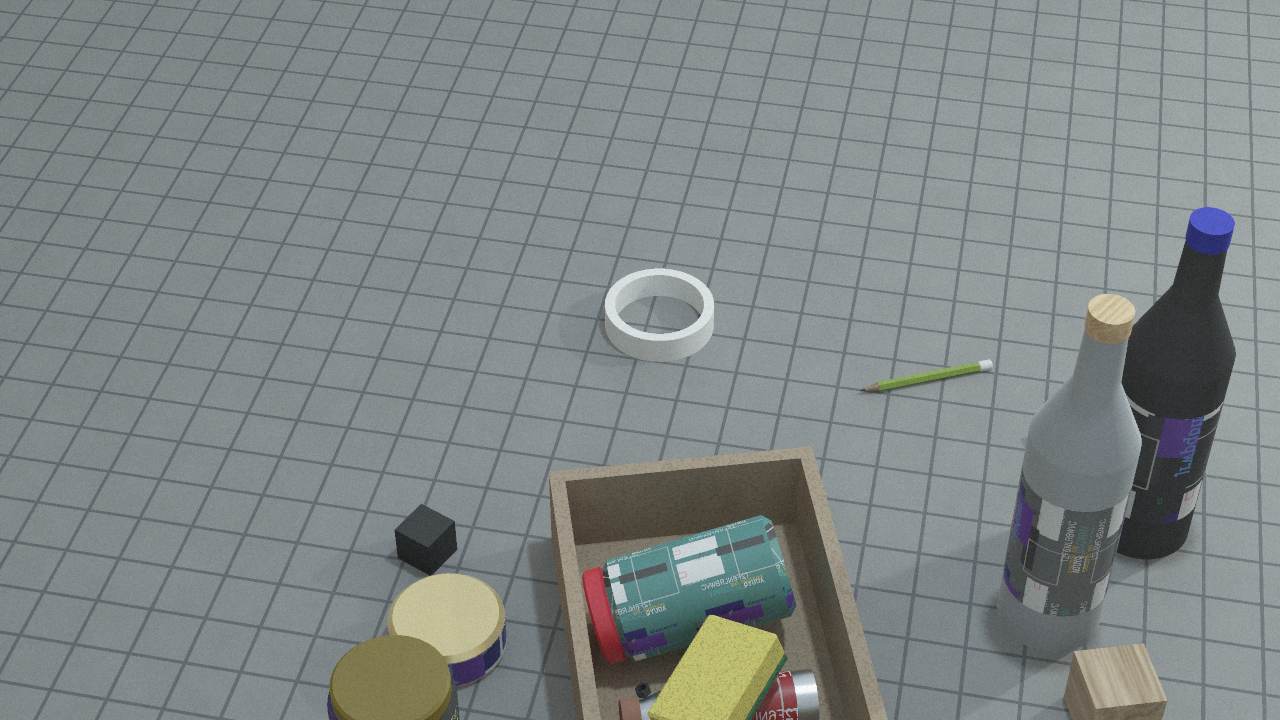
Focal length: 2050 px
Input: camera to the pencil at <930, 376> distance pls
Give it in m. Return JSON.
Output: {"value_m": 1.70}
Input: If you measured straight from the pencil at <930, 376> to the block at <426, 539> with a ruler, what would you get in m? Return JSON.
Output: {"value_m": 0.45}
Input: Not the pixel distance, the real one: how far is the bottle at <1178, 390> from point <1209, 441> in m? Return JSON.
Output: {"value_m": 0.07}
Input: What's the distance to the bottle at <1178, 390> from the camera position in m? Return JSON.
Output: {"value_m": 1.45}
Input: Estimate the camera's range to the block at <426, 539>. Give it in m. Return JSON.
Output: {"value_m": 1.54}
